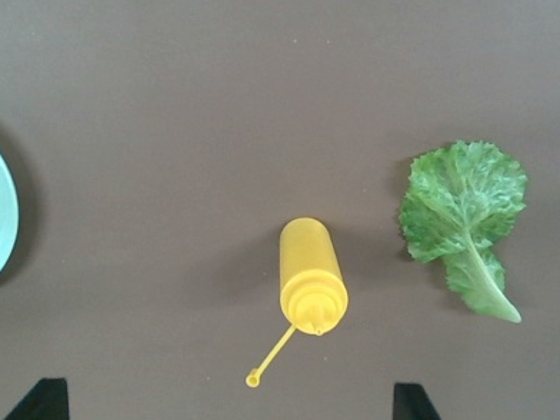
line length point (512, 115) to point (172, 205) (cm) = 32.0
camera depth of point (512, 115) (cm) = 49.3
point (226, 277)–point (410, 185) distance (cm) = 19.5
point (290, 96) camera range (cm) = 48.8
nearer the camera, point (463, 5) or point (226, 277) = point (463, 5)
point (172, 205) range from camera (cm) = 51.7
